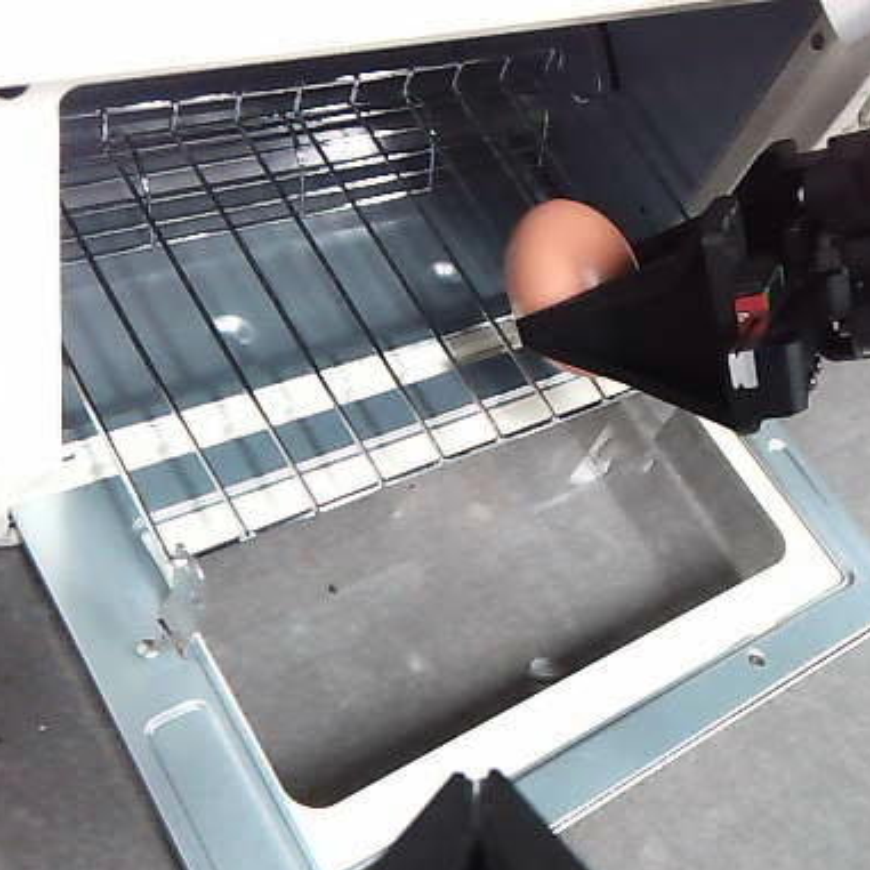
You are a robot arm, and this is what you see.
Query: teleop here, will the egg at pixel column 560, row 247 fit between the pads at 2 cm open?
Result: No
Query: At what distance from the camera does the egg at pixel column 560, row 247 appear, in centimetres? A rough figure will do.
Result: 35
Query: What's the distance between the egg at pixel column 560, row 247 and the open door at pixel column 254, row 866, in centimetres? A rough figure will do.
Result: 22
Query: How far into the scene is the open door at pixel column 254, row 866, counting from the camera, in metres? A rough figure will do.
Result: 0.31
